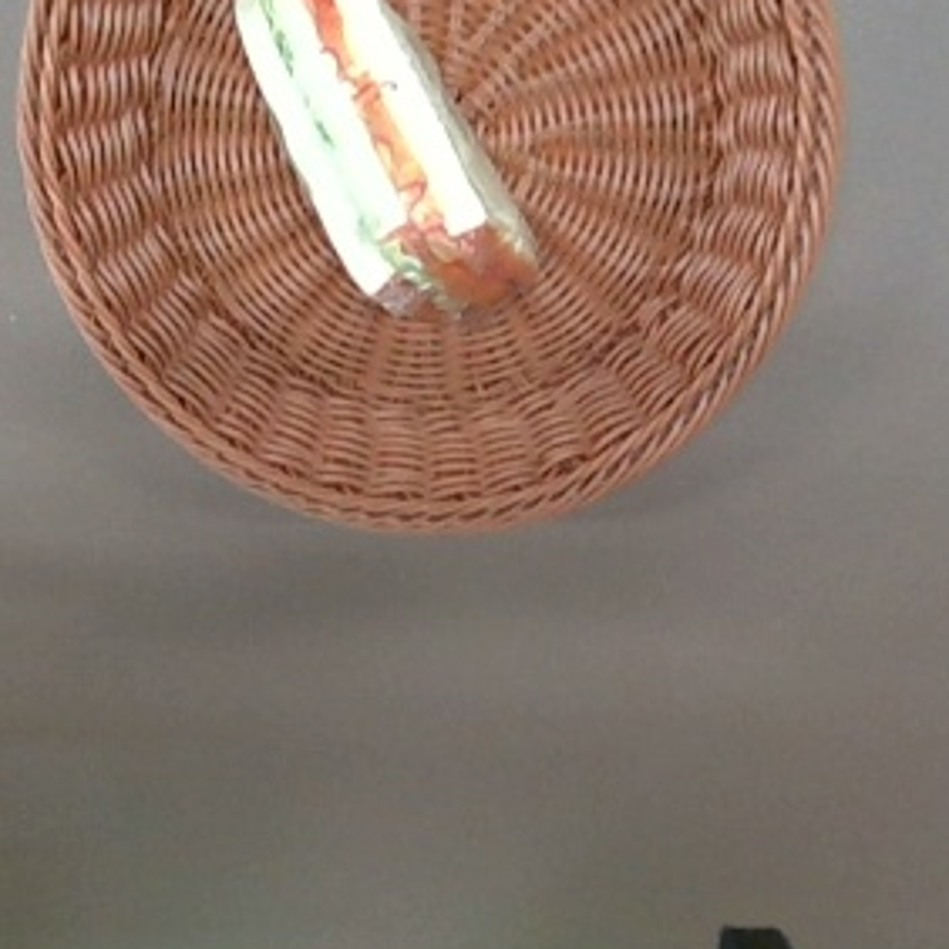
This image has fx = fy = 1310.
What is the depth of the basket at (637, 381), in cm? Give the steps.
Physical size ≈ 29.1 cm
Opposite edges: (18, 117), (839, 117)
Size in pixels = 839 − 18 = 821 px
Distance from the camera = focal length × physical size ÷ size in pixels = 1310 × 29.1 ÷ 821 = 46.4 cm
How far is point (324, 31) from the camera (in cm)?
44.4
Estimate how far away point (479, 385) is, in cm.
53.9
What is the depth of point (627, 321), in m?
0.524
